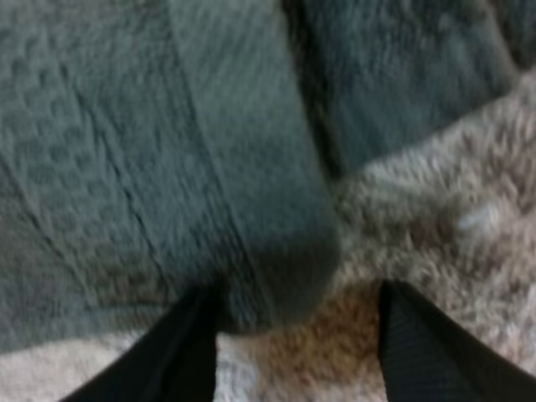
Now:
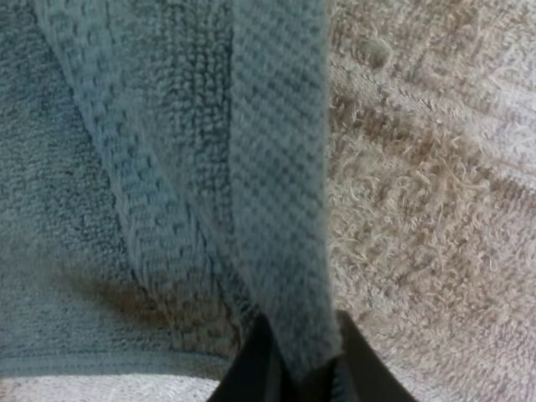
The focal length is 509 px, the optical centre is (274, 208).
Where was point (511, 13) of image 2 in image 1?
out of view
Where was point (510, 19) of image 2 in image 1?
out of view
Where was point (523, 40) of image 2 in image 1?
out of view
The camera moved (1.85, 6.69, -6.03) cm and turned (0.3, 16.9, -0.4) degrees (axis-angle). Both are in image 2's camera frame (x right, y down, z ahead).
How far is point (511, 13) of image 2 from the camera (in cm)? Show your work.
Match in image 1: out of view, so can't triangulate
Depth by eye: about 16.3 cm
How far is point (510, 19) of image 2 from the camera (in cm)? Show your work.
Match in image 1: out of view, so can't triangulate
Depth by eye: about 16.4 cm
